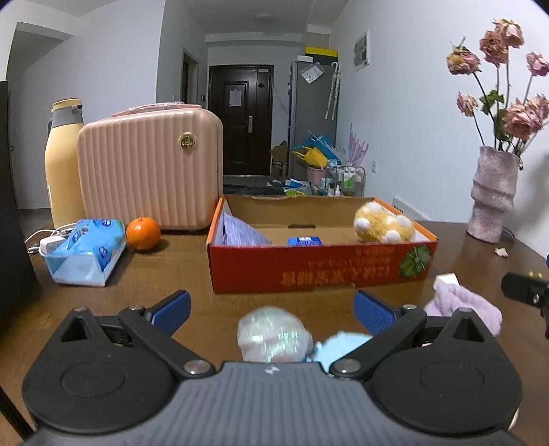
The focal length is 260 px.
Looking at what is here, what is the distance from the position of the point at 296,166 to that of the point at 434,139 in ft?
6.515

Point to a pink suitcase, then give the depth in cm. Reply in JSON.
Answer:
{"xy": [151, 171], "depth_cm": 41.5}

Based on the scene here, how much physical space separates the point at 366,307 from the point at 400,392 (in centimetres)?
7.9

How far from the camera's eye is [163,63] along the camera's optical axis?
2.137 m

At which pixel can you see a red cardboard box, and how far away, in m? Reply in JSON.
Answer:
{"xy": [319, 271], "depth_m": 0.311}

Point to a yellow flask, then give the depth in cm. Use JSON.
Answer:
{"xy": [63, 161], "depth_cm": 40.3}

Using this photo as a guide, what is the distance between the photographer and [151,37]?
1879 millimetres

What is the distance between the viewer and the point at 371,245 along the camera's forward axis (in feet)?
0.995

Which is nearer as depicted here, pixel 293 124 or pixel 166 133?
pixel 166 133

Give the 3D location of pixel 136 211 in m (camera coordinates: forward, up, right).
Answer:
(0.441, 0.034, -0.263)

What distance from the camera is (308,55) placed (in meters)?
2.552

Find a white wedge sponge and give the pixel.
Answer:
(445, 279)

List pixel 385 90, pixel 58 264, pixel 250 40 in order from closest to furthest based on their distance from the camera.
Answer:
pixel 58 264 < pixel 385 90 < pixel 250 40

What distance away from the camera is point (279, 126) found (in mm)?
4360

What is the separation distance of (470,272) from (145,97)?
2828 mm

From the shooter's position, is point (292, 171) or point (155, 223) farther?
point (292, 171)

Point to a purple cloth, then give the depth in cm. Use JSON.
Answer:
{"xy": [240, 233], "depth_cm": 36.4}

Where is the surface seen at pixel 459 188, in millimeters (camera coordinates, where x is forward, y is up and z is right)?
(861, 169, 781)

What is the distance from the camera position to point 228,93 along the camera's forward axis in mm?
4083

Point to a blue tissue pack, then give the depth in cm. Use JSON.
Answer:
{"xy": [88, 250], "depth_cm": 27.9}

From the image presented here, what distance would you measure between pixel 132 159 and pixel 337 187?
177.1 cm

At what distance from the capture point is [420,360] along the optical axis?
0.180 ft

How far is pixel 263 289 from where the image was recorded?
0.315 meters
